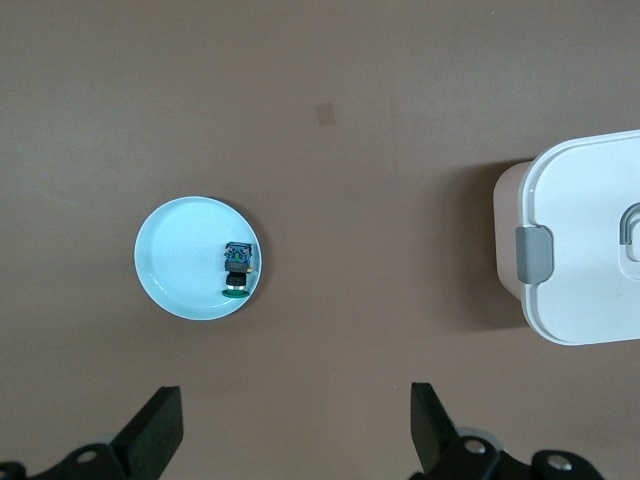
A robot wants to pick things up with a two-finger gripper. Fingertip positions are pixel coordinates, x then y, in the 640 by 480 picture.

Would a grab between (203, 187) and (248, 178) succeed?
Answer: No

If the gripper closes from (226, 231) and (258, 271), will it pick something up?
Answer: No

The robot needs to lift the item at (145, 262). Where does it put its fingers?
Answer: [[217, 258], [260, 242]]

